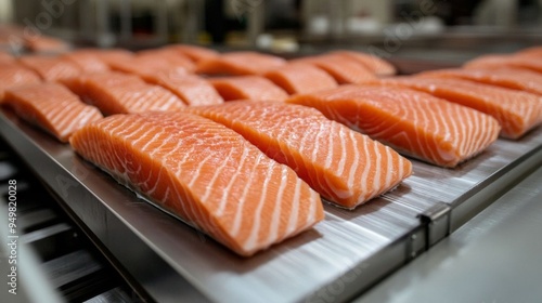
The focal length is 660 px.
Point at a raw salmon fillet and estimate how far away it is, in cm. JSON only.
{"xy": [203, 176], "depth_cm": 34.0}
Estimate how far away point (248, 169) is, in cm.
35.1
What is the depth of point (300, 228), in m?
0.33
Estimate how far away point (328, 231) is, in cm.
33.8
